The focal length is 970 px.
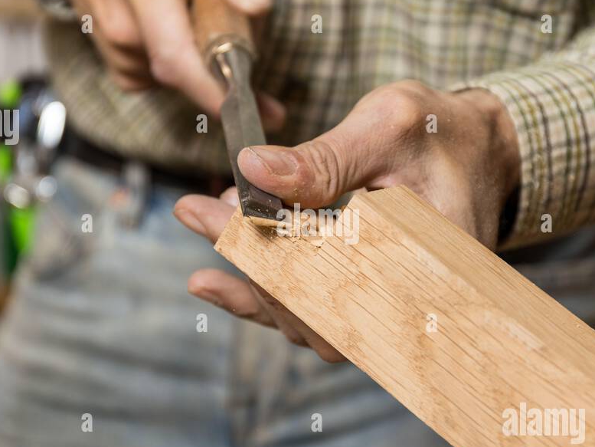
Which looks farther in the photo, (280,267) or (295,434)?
(295,434)

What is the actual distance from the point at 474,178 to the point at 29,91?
422 mm

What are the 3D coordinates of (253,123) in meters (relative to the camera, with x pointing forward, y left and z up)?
(0.40, 0.02, 0.04)

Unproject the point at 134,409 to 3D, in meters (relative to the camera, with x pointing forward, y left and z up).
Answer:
(0.60, 0.10, -0.11)

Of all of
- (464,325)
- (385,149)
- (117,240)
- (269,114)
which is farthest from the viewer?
(117,240)

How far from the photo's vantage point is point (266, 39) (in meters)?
0.54

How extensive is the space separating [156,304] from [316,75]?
0.17 metres

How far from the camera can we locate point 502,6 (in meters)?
0.53

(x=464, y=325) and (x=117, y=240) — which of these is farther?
(x=117, y=240)

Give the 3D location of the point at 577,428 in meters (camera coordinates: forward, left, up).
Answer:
(0.29, -0.08, -0.06)

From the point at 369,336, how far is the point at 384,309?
13 millimetres

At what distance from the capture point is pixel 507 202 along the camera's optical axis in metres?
0.41

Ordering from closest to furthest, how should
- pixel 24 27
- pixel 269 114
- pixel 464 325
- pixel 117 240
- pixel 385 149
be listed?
pixel 464 325, pixel 385 149, pixel 269 114, pixel 117 240, pixel 24 27

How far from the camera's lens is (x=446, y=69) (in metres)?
0.53

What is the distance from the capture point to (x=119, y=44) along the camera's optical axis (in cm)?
50

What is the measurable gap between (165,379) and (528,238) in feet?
0.85

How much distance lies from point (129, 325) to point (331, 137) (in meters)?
0.28

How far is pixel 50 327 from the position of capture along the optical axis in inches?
24.4

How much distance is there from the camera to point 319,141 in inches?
13.7

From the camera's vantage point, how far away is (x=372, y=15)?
21.4 inches

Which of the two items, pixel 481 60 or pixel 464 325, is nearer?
pixel 464 325

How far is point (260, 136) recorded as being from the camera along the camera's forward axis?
15.4 inches

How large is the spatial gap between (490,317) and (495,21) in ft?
0.91
